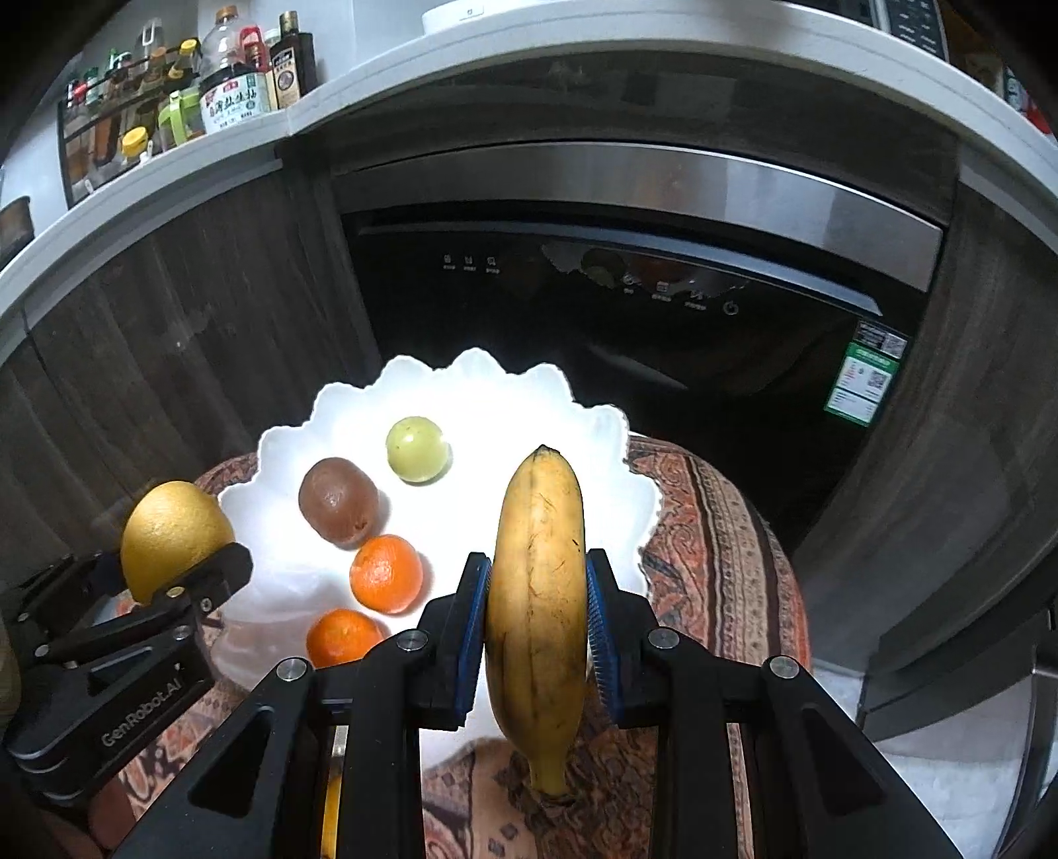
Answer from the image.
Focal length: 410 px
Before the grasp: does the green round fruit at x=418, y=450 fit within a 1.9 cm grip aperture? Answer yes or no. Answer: No.
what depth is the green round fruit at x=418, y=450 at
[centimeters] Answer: Approx. 28.3 cm.
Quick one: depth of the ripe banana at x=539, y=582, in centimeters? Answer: Approx. 9.8 cm.
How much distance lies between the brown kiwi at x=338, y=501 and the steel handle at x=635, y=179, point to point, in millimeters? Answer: Approx. 302 mm.
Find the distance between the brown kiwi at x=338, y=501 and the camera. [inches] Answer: Approx. 9.7 in.
